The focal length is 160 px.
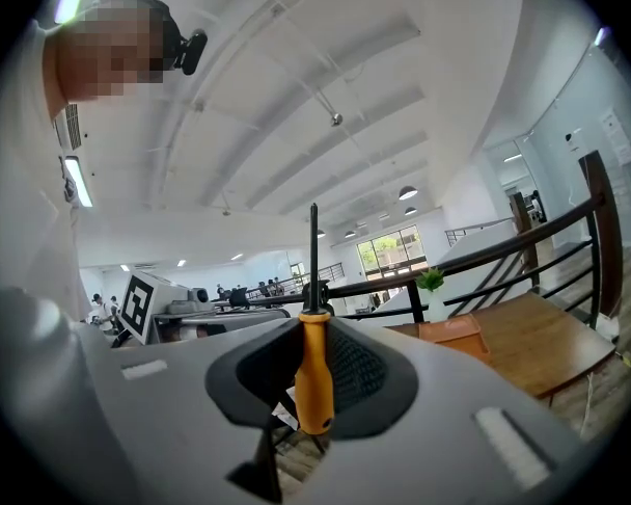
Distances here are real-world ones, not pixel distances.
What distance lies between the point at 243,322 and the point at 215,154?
3.613 metres

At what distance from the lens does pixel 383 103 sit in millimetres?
2255

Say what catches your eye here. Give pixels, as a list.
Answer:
- orange-handled screwdriver (312,371)

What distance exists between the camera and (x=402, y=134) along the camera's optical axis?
10.563 ft

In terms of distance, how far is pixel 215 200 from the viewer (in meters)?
3.648

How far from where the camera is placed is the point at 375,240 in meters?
7.120

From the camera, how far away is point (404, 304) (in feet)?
7.098

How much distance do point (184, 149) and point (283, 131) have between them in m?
1.910

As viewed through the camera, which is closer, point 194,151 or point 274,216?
point 194,151

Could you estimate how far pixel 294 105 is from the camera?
1890 millimetres

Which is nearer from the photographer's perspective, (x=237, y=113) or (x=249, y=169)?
(x=237, y=113)

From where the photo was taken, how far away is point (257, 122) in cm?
213.3

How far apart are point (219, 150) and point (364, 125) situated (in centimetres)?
303.3

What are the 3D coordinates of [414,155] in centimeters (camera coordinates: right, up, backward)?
(314.2, 302.9, -397.2)

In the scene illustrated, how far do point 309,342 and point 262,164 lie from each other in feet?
13.383

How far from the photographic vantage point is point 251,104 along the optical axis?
69.09 inches

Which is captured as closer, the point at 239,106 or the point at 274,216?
the point at 239,106

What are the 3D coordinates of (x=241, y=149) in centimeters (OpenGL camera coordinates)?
(-149.2, 205.3, -261.5)
